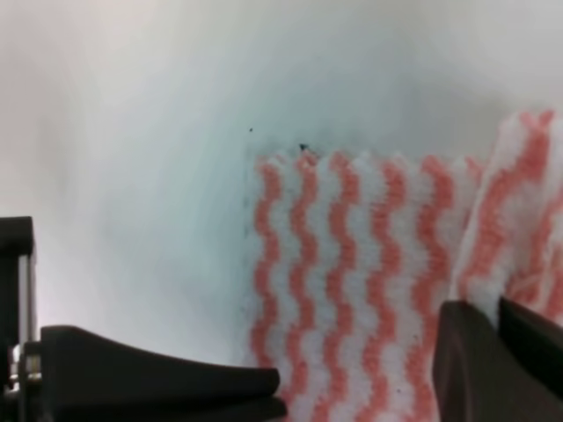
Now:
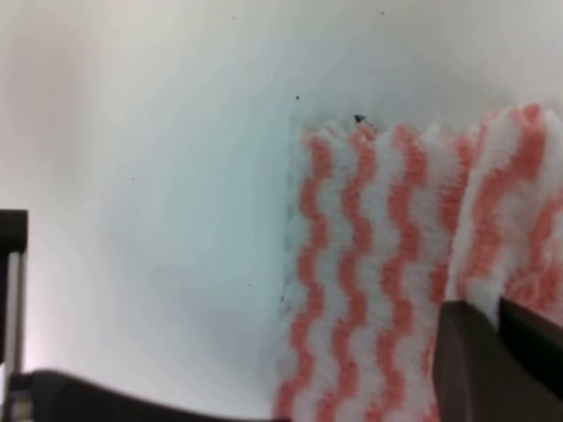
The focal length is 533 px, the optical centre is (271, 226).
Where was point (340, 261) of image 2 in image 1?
[291, 273]
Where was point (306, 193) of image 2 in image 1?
[260, 214]
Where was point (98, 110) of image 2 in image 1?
[73, 144]
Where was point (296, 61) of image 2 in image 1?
[247, 98]
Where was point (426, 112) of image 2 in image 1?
[359, 139]
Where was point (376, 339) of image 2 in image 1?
[324, 342]
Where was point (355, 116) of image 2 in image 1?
[300, 145]
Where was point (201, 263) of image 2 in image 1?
[169, 280]
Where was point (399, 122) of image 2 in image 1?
[338, 149]
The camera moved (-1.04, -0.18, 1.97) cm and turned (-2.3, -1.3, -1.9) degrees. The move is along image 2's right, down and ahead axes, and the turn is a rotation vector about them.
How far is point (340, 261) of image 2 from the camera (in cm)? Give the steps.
In image 1: (291, 273)
Lens distortion: small
Without the rotation = (291, 273) rotated by (2.3, 1.3, 1.9) degrees = (302, 252)
Disparity in x = 302 - 340 = -38 px
Pixels from centre = 302 - 271 = 31 px
Depth = (focal length × move right - pixels from centre × move ahead) / disparity = (533 × (-1.04) - 31 × 1.97) / (-38) = (-554.32 - 61.07) / (-38) = -615.39 / (-38) = 16.2 cm
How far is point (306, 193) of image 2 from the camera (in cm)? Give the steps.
In image 1: (260, 214)
Lens distortion: small
Without the rotation = (260, 214) rotated by (2.3, 1.3, 1.9) degrees = (273, 192)
Disparity in x = 273 - 306 = -33 px
Pixels from centre = 273 - 271 = 2 px
Depth = (focal length × move right - pixels from centre × move ahead) / disparity = (533 × (-1.04) - 2 × 1.97) / (-33) = (-554.32 - 3.94) / (-33) = -558.26 / (-33) = 16.9 cm
